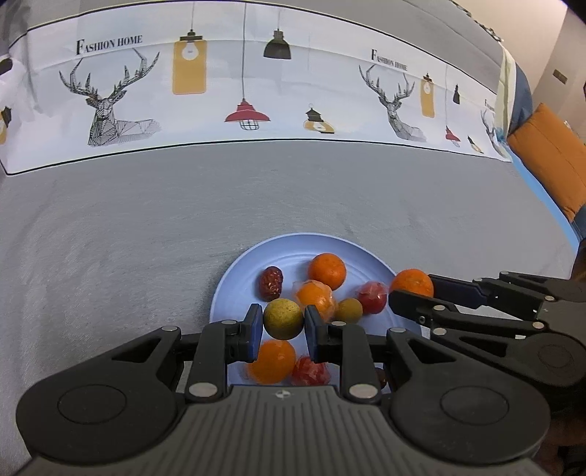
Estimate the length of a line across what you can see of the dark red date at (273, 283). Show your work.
True span ≈ 2.3 cm
Edge pixels: (258, 283), (282, 283)
Span in the image = 282 − 258 = 24 px
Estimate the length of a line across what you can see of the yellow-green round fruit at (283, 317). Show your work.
True span ≈ 2.3 cm
Edge pixels: (283, 298), (283, 340)
Span in the image = 340 − 298 = 42 px
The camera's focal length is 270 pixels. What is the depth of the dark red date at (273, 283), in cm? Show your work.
Distance = focal length × true span ÷ span in the image = 270 × 2.3 ÷ 24 = 25.9 cm
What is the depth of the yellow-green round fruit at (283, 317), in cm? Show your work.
Distance = focal length × true span ÷ span in the image = 270 × 2.3 ÷ 42 = 14.8 cm
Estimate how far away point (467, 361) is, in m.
0.06
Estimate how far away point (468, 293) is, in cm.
16.6
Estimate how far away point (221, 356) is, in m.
0.08
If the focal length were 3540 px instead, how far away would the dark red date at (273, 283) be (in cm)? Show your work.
Distance = focal length × true span ÷ span in the image = 3540 × 2.3 ÷ 24 = 339.2 cm
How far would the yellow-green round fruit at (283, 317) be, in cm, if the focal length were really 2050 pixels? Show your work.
Distance = focal length × true span ÷ span in the image = 2050 × 2.3 ÷ 42 = 112.3 cm
